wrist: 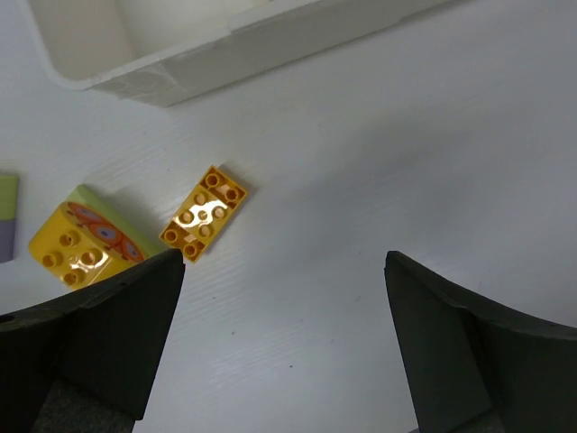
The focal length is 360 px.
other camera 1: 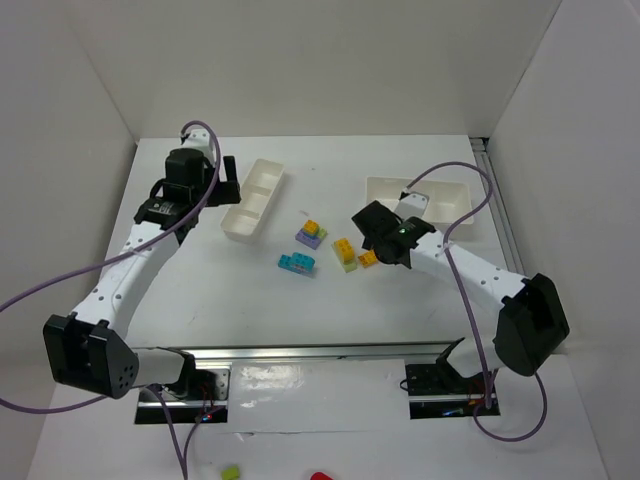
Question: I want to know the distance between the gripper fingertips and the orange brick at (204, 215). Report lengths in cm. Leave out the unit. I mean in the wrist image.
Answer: 11.2

